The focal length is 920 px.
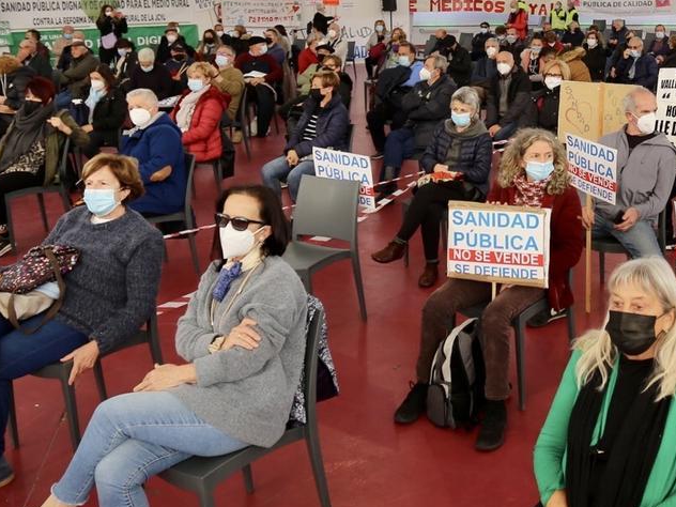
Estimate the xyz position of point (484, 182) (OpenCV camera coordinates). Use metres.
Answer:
(1.05, -0.51, 6.59)

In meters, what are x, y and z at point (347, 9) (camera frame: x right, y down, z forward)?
(0.27, -6.62, 25.14)

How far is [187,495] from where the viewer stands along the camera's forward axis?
377 cm

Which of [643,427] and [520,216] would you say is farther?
[520,216]

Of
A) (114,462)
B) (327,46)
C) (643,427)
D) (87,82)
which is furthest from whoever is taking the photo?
(327,46)

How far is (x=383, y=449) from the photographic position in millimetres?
4026

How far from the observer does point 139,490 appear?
2.94 m

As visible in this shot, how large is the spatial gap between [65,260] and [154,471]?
125 centimetres

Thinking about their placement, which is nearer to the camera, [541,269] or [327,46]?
[541,269]

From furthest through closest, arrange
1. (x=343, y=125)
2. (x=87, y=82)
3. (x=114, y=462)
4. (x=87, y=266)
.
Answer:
(x=87, y=82) → (x=343, y=125) → (x=87, y=266) → (x=114, y=462)

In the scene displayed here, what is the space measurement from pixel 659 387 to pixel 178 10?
20975 millimetres

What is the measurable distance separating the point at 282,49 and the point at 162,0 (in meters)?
8.37

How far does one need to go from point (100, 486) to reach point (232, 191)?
1.07 m

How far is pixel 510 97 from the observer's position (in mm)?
9743

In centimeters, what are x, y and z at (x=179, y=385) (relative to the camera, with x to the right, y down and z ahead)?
(-51, 43, 306)

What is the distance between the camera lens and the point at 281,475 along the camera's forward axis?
151 inches

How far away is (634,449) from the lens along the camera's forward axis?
7.83 ft

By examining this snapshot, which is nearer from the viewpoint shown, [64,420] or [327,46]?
[64,420]

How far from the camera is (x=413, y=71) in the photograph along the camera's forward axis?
1118 cm

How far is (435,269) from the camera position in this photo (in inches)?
250

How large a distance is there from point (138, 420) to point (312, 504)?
974 millimetres

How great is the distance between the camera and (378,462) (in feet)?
12.8

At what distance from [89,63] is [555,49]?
5.96m
